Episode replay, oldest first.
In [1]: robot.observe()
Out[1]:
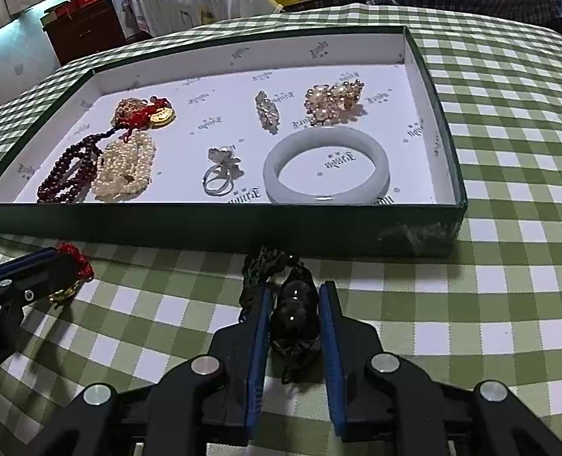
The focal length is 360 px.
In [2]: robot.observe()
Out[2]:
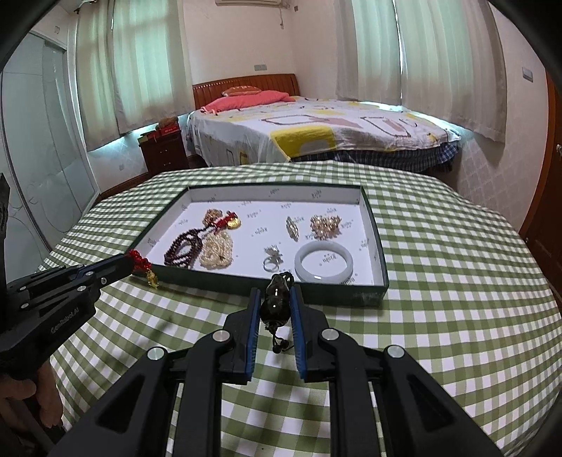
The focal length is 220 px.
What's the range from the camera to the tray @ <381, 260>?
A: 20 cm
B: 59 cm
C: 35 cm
A
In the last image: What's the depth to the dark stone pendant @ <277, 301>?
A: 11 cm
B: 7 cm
A
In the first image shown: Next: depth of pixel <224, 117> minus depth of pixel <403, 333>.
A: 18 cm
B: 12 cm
B
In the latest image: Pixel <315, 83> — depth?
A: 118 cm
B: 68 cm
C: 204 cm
C
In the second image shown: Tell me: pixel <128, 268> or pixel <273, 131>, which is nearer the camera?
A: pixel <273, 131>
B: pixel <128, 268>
B
